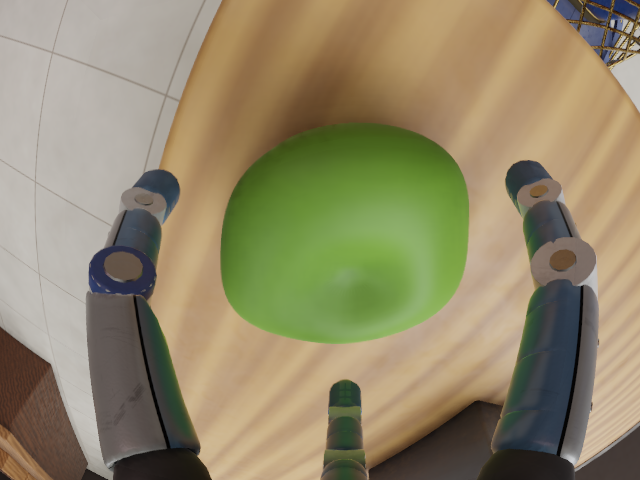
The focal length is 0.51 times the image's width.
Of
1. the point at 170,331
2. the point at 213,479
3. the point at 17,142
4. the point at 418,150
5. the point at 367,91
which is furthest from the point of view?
the point at 17,142

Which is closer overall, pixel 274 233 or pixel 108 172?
pixel 274 233

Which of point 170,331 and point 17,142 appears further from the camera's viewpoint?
point 17,142

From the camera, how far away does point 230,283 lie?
5.28 inches

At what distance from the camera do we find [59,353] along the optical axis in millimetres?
1710

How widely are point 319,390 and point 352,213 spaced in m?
0.24

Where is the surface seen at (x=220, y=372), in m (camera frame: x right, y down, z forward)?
(-0.096, 0.128, 0.287)

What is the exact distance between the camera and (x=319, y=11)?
14.3 cm

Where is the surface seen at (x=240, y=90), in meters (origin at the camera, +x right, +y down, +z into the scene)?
(-0.045, -0.084, 0.166)

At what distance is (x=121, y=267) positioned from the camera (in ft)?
0.23

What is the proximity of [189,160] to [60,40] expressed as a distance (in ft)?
4.25

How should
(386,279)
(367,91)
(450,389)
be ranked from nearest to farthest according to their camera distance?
(386,279)
(367,91)
(450,389)

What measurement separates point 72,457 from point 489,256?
15.754ft

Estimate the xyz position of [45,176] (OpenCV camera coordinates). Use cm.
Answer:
(-122.0, -28.2, 106.3)

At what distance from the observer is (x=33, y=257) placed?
4.243 feet

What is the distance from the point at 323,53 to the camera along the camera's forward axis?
155mm

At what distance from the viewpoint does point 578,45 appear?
13.3 centimetres

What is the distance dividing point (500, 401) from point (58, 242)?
5.774 feet

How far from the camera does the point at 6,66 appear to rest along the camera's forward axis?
0.80 m

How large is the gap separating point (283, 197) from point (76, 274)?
5.668ft

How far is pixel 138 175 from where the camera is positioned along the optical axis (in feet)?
3.46

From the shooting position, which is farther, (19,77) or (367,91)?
(19,77)

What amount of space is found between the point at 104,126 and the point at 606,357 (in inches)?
57.13
